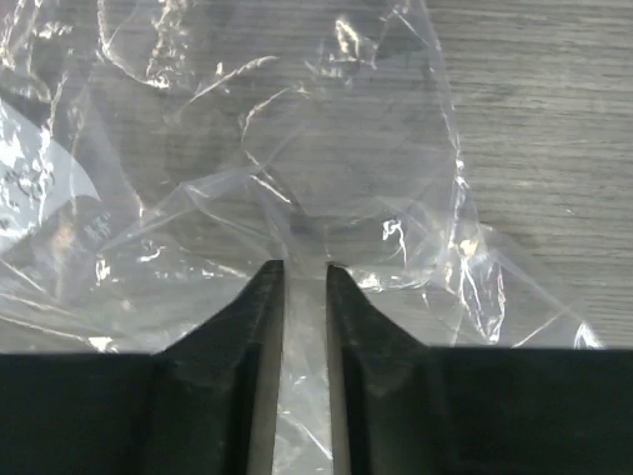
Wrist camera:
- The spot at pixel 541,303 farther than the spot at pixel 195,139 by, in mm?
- 24 millimeters farther.
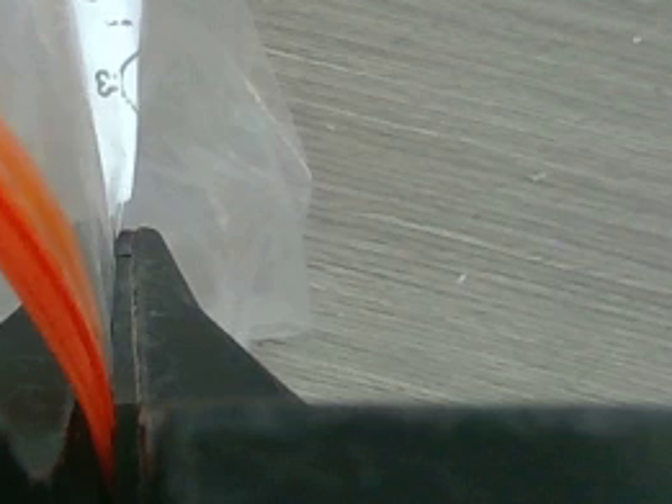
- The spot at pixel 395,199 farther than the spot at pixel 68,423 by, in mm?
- 270 millimeters farther.
